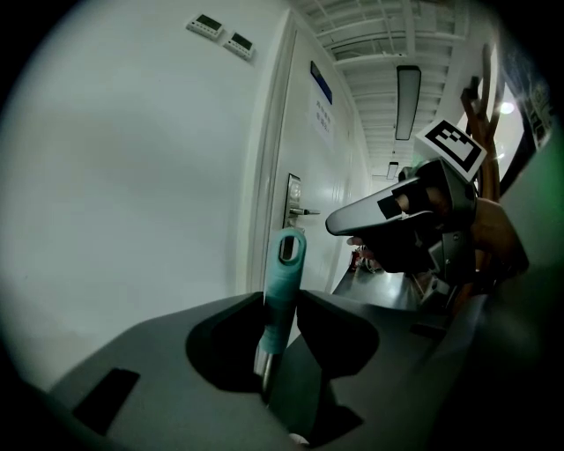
**Question:** How far apart, point to point, are the spot at column 277, row 273 and the spot at column 233, row 267 (m)? Leave out the unit.
**Answer:** 0.274

**Question:** Which one is closer to the lens, the spot at column 233, row 267 or the spot at column 338, row 260, in this image?
**Answer:** spot at column 233, row 267

**Question:** Is the spot at column 258, row 127 more remote from the camera than the spot at column 277, row 273? Return a boolean.
**Answer:** true

**Question:** Between the spot at column 165, row 262 and the spot at column 218, row 249, which is nearer the lens?
**Answer:** spot at column 165, row 262

**Question:** i need the depth for the spot at column 212, row 244
I need it in m. Leave out the unit.
**Answer:** 0.273

**Question:** How far would I have to move to get from the spot at column 165, row 262 to the spot at column 218, row 249 in a straight line (m)? Leave out the unit.
**Answer:** 0.117

